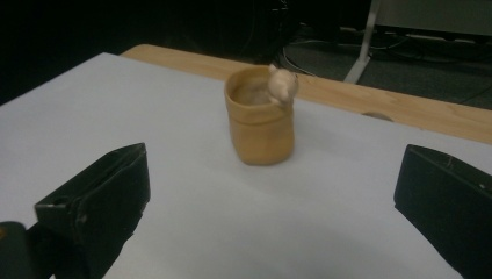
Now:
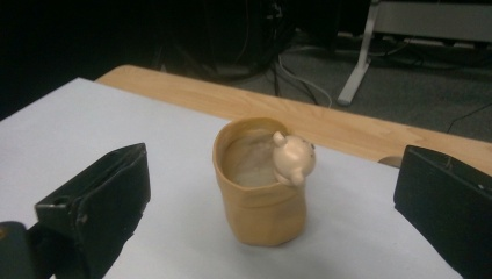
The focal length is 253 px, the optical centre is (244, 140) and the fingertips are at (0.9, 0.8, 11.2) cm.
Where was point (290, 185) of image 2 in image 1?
[281, 105]
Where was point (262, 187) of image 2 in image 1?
[259, 106]
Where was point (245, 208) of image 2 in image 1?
[246, 125]
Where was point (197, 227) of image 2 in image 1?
[208, 154]
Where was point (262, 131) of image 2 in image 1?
[262, 79]
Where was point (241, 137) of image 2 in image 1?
[246, 83]
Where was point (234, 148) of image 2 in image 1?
[240, 92]
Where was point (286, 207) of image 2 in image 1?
[277, 127]
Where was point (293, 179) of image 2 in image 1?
[282, 96]
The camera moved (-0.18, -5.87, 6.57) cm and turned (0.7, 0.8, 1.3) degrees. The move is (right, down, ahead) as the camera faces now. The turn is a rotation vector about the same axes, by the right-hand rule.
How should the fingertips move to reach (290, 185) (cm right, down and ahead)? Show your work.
In image 1: (281, 105)
Lens distortion: small
Corrected for the turn = (281, 105) rotated by (-0.7, -0.8, -1.3) degrees = (277, 107)
Disparity in y = 107 - 185 = -78 px
Pixels from centre = 107 - 140 = -33 px
Depth = (focal length * move down - pixels from centre * move ahead) / disparity = (253 * (-5.87) - (-33) * 6.57) / (-78) = (-1485.11 - (-216.81)) / (-78) = -1268.3 / (-78) = 16.3 cm
Right of the camera = (x - centre x) * depth / focal length = (290 - 244) * 16.3 / 253 = 3.0 cm
Down from the camera = (y - centre y) * depth / focal length = (185 - 140) * 16.3 / 253 = 2.9 cm
Offset = (right, down, depth) - fingertips = (3.0, 2.9, 16.3) - (0.9, 0.8, 11.2) = (2.1, 2.1, 5.1) cm
Between the fingers? no
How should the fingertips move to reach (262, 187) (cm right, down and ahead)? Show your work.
In image 1: (259, 106)
Lens distortion: small
Corrected for the turn = (259, 106) rotated by (-0.7, -0.8, -1.3) degrees = (255, 109)
Disparity in y = 109 - 187 = -78 px
Pixels from centre = 109 - 140 = -31 px
Depth = (focal length * move down - pixels from centre * move ahead) / disparity = (253 * (-5.87) - (-31) * 6.57) / (-78) = (-1485.11 - (-203.67)) / (-78) = -1281.44 / (-78) = 16.4 cm
Right of the camera = (x - centre x) * depth / focal length = (262 - 244) * 16.4 / 253 = 1.2 cm
Down from the camera = (y - centre y) * depth / focal length = (187 - 140) * 16.4 / 253 = 3.0 cm
Offset = (right, down, depth) - fingertips = (1.2, 3.0, 16.4) - (0.9, 0.8, 11.2) = (0.3, 2.2, 5.2) cm
Between the fingers? no
